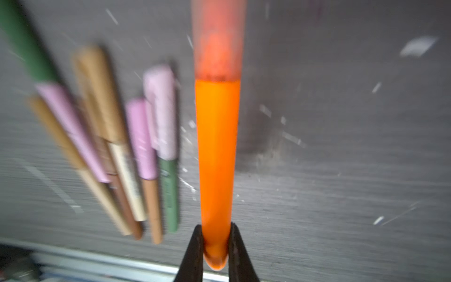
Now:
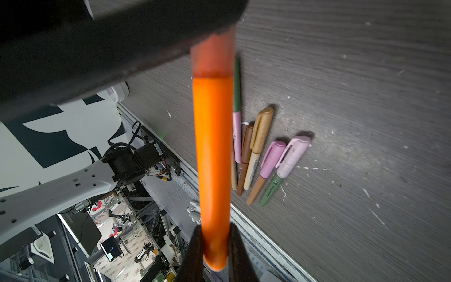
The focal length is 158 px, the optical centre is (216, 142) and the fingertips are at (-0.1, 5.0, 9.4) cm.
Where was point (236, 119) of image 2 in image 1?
[58, 100]
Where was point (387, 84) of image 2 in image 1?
out of view
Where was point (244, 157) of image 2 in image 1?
[107, 163]
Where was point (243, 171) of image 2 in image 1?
[120, 191]
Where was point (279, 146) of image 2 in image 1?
[134, 104]
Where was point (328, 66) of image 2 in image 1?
out of view
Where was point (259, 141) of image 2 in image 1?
[109, 115]
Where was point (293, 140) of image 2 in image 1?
[146, 81]
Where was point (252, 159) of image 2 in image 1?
[118, 159]
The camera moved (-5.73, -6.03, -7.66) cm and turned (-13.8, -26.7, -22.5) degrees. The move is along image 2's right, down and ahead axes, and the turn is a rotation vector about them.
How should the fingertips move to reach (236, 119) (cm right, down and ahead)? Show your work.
Same point in image 1: (58, 100)
Lens distortion: small
With the camera's turn undone = (58, 100) rotated by (13.8, 26.7, 22.5) degrees = (181, 35)
Shift in y = 35 - 119 = -84 px
Pixels from centre = 35 - 142 = -107 px
Depth = (focal length · move down - pixels from centre · move ahead) / shift = (158 · (-6.03) - (-107) · (-7.66)) / (-84) = (-952.74 - 819.62) / (-84) = -1772.36 / (-84) = 21.1 cm
Right of the camera ≈ 2.7 cm
Down from the camera ≈ -2.9 cm
From the fingertips = (right, down, depth) - fingertips = (2.7, -2.9, 21.1) - (-0.1, 5.0, 9.4) = (2.8, -7.9, 11.7) cm
Between the fingers? no
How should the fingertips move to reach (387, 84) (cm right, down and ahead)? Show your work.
Same point in image 1: out of view, so can't triangulate
Estimated depth ≈ 10.9 cm
Right of the camera ≈ 11.8 cm
Down from the camera ≈ -3.7 cm
From the fingertips = (right, down, depth) - fingertips = (11.8, -3.7, 10.9) - (-0.1, 5.0, 9.4) = (11.9, -8.7, 1.5) cm
Between the fingers? no
